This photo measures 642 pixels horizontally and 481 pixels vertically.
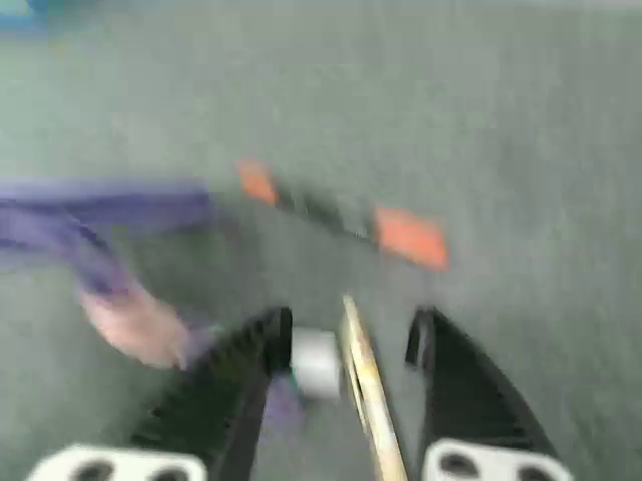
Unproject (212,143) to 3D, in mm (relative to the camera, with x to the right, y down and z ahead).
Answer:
(-90, -74, 343)

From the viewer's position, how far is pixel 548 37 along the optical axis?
361 mm

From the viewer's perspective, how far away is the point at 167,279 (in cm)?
28.4

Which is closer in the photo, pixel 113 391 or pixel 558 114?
pixel 113 391

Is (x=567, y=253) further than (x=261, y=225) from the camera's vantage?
No

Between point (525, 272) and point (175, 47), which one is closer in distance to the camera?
point (525, 272)

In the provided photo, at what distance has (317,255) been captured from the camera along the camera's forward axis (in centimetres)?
28.0

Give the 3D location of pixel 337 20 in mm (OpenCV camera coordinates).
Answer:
(6, -198, 407)

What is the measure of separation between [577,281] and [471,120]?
0.134 meters

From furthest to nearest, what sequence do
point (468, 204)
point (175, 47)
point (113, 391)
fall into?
point (175, 47)
point (468, 204)
point (113, 391)

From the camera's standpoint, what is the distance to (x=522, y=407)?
0.090 m

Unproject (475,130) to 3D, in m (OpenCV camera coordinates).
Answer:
(0.101, -0.077, 0.318)

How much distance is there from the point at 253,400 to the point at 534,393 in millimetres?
177

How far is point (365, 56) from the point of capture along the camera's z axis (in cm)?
37.6

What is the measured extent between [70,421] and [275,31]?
343mm

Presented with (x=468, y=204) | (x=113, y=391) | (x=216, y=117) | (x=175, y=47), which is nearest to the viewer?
(x=113, y=391)

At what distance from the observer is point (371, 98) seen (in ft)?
1.142

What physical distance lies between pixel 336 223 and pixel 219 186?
91mm

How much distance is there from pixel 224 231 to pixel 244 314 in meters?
0.062

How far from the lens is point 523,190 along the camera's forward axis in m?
0.286

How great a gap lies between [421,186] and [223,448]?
0.799 feet

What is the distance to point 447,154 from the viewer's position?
309mm

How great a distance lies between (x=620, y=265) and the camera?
0.253m
